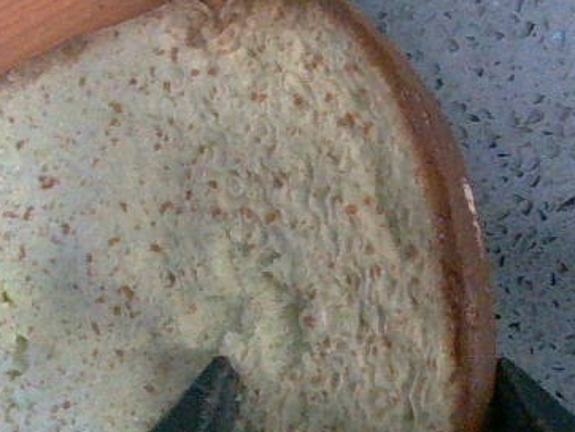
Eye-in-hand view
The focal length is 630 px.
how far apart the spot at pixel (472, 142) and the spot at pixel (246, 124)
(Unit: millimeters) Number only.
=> 45
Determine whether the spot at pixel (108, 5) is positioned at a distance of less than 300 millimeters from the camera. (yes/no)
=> yes
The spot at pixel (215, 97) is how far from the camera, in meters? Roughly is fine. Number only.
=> 0.11
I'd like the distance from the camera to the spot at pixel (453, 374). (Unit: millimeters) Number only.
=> 85
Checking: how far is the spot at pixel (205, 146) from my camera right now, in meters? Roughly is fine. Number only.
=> 0.11
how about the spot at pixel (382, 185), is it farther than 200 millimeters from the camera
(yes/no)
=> no
